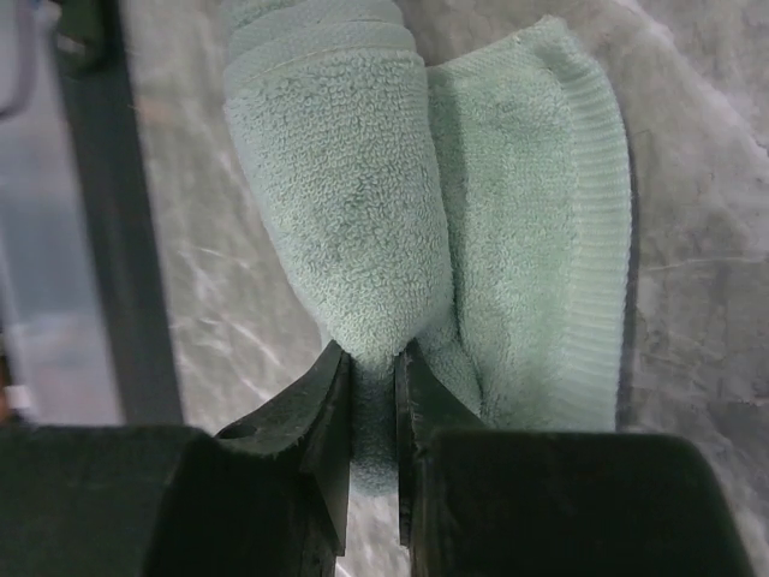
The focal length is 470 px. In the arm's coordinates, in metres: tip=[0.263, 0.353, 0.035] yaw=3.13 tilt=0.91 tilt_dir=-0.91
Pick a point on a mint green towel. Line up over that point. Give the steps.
Mint green towel: at (506, 287)
Where the gripper would land: (424, 326)
Error right in the image ≈ 0.034 m
Error up in the image ≈ 0.019 m
Image right, in the arm's axes = (cos(yaw), sin(yaw)) = (cos(3.13), sin(3.13)) = (-1.000, 0.012)
Image up, in the arm's axes = (-sin(yaw), cos(yaw)) = (-0.012, -1.000)
Move = error right × image right + error up × image up = 0.034 × (-1.000, 0.012) + 0.019 × (-0.012, -1.000) = (-0.034, -0.019) m
Target = tip + move = (0.263, 0.353) + (-0.034, -0.019) = (0.229, 0.334) m
Distance to move = √((-0.034)² + (-0.019)²) = 0.039 m
Lined up before moving (within 0.02 m)? 0.039 ≥ 0.02, so no
